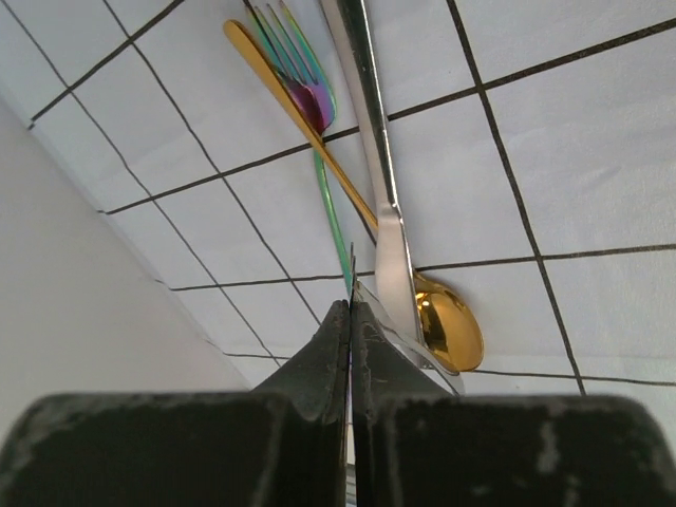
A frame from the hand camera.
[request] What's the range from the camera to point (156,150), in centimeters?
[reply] ~29.0 centimeters
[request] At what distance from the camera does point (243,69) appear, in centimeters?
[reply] ~21.7 centimeters
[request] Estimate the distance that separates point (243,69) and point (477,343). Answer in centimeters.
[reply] ~18.4 centimeters
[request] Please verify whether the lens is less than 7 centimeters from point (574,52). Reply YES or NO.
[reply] NO
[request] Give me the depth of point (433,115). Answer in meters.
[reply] ~0.185 meters
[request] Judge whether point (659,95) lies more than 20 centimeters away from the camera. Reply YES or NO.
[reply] NO
